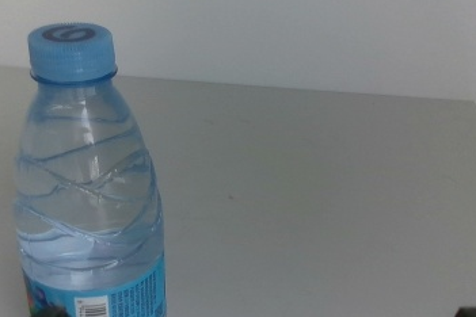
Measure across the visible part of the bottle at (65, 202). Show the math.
Real span ≈ 6.1 cm
Edge pixels: (13, 204), (160, 199)
Apparent span = √((160 − 13)² + (204 − 199)²) = 147 px
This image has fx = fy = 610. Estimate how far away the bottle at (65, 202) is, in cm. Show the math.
Distance from the camera = focal length × real span ÷ apparent span = 610 × 6.1 ÷ 147 = 25.3 cm
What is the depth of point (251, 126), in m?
0.569
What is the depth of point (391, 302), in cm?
36.1
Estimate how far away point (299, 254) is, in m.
0.399
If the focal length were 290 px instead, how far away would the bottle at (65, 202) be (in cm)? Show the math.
Distance from the camera = focal length × real span ÷ apparent span = 290 × 6.1 ÷ 147 = 12.0 cm
